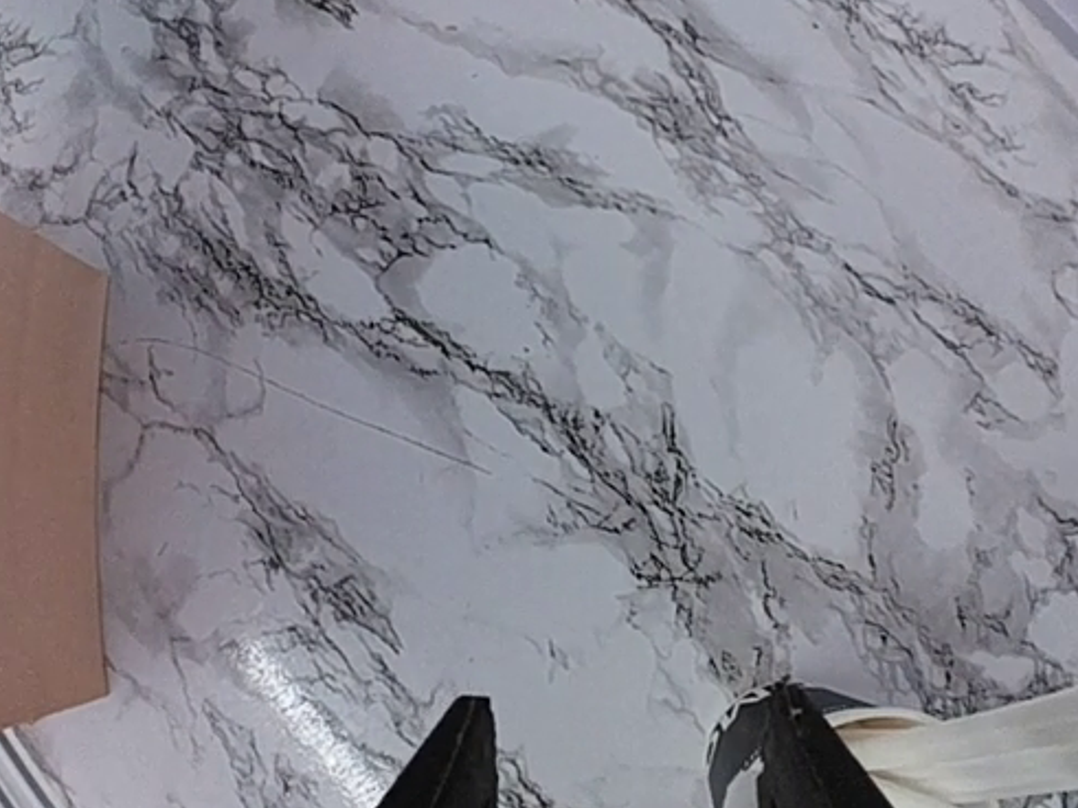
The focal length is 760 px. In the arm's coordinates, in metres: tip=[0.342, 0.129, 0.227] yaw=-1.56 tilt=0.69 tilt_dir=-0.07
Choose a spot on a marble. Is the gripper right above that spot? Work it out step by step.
Marble: at (655, 306)
Spot straight below the gripper: (588, 592)
Gap right in the image ≈ 0.029 m
Gap up in the image ≈ 0.124 m
Image right, in the arm's axes = (cos(yaw), sin(yaw)) = (cos(-1.56), sin(-1.56)) = (0.011, -1.000)
Image up, in the arm's axes = (-sin(yaw), cos(yaw)) = (1.000, 0.011)
Move = gap right * image right + gap up * image up = 0.029 * (0.011, -1.000) + 0.124 * (1.000, 0.011) = (0.124, -0.028) m
Goal = tip + move = (0.342, 0.129) + (0.124, -0.028) = (0.466, 0.101) m
Length of the move = sqrt(0.124^2 + (-0.028)^2) = 0.127 m
Lined up (within 0.02 m)? 0.127 >= 0.02, so no
